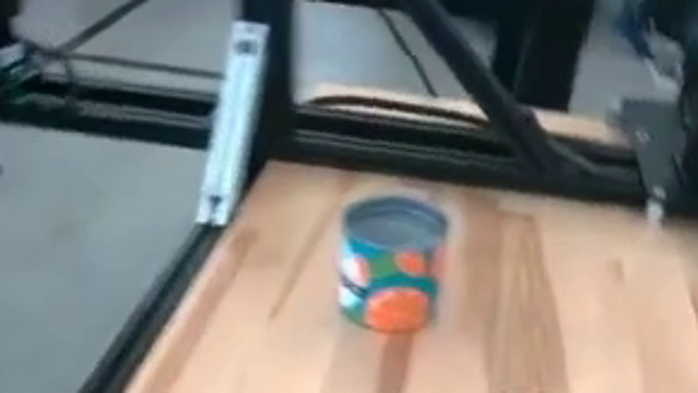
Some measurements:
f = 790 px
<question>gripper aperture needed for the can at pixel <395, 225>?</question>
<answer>Roughly 0.058 meters.</answer>
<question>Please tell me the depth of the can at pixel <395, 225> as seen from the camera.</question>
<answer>Approximately 0.455 meters.</answer>
